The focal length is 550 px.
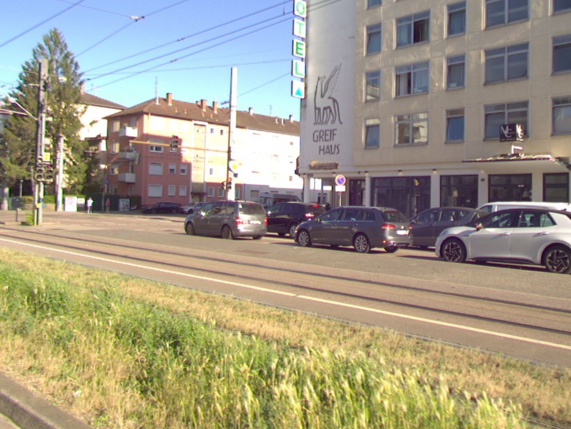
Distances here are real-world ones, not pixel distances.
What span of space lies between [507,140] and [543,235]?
14792 mm

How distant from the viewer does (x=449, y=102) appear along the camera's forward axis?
2851 centimetres

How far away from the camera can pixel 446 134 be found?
28731 millimetres

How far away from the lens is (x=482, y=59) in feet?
88.6

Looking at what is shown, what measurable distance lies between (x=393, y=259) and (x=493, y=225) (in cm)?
290

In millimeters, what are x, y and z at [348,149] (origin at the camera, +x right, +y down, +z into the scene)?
(4037, -3960, 34306)

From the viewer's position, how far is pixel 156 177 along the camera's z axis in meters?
70.4

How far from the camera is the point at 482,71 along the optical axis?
27.0 meters

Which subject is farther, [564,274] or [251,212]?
[251,212]

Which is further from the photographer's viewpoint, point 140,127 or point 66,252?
point 140,127

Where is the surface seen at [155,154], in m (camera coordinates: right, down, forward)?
(-16.15, -7.39, 70.12)

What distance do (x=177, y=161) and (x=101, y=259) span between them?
2412 inches

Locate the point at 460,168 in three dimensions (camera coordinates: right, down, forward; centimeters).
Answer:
(935, -237, 2859)

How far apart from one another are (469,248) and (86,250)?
9.77m

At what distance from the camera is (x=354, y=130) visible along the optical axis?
33514mm

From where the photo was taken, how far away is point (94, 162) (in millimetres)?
64896

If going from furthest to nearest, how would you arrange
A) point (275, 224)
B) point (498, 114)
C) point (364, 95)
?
1. point (364, 95)
2. point (498, 114)
3. point (275, 224)

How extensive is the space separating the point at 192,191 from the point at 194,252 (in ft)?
200

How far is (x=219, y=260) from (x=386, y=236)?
6.15m

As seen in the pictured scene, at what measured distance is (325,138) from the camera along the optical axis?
3581cm

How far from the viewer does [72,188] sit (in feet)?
214

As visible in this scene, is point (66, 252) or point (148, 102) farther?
point (148, 102)

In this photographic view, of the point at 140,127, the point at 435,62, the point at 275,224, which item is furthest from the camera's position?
the point at 140,127
